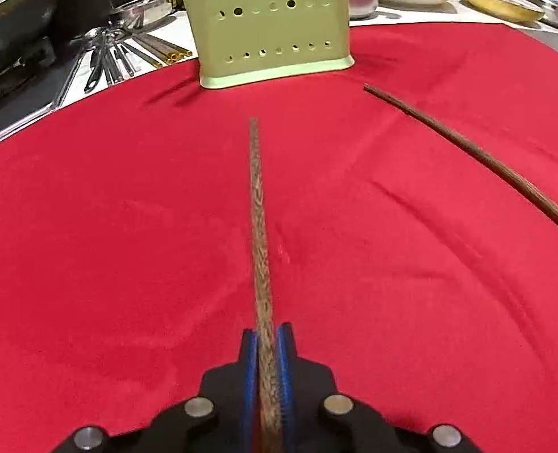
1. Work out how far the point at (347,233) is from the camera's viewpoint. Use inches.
In this image, the depth of the point at (347,233) is roughly 6.4 inches.
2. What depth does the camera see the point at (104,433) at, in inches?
In this image, the depth of the point at (104,433) is roughly 2.4 inches.
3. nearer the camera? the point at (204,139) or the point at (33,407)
Weighing the point at (204,139) against the point at (33,407) for camera distance, the nearer is the point at (33,407).
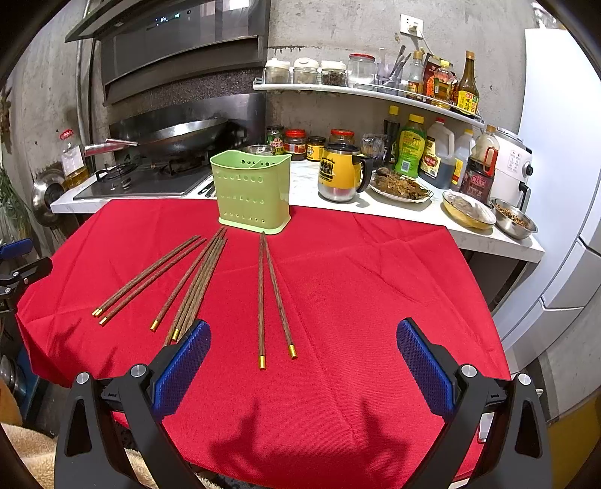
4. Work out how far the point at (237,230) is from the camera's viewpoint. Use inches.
In this image, the depth of the point at (237,230) is roughly 17.2 inches.
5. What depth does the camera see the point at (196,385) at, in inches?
In this image, the depth of the point at (196,385) is roughly 8.3 inches.
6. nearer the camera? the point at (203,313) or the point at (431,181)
Weighing the point at (203,313) against the point at (431,181) for camera distance, the nearer is the point at (203,313).
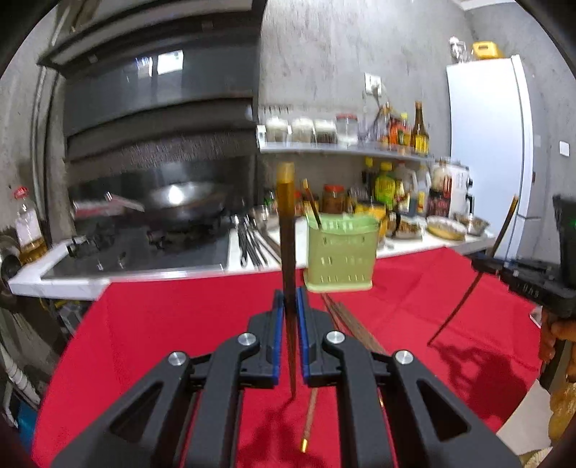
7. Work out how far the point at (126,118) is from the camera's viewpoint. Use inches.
In this image, the depth of the point at (126,118) is roughly 23.3 inches.
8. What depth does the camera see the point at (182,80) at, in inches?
In this image, the depth of the point at (182,80) is roughly 22.7 inches.
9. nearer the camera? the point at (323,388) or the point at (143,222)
Weighing the point at (323,388) against the point at (143,222) for camera distance, the nearer is the point at (323,388).
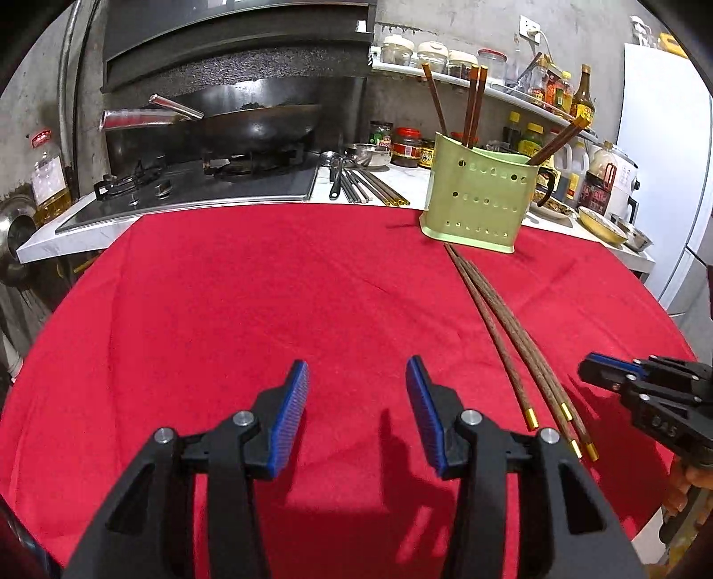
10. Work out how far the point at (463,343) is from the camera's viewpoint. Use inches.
In this image, the depth of the point at (463,343) is roughly 8.2 inches.
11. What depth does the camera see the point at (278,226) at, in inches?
In this image, the depth of the point at (278,226) is roughly 13.3 inches.
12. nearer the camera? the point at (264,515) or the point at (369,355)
Weighing the point at (264,515) against the point at (369,355) for camera distance, the nearer is the point at (264,515).
